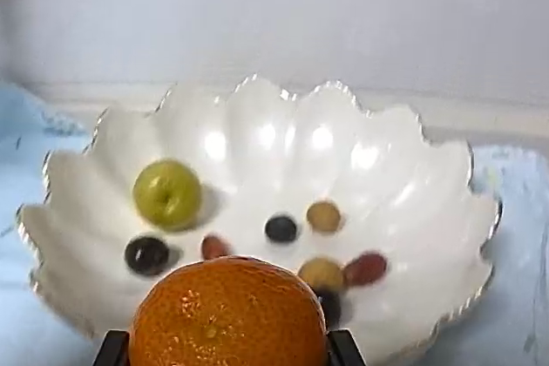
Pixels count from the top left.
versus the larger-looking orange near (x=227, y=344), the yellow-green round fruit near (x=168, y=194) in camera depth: farther
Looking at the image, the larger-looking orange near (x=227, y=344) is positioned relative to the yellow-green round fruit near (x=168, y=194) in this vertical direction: down.
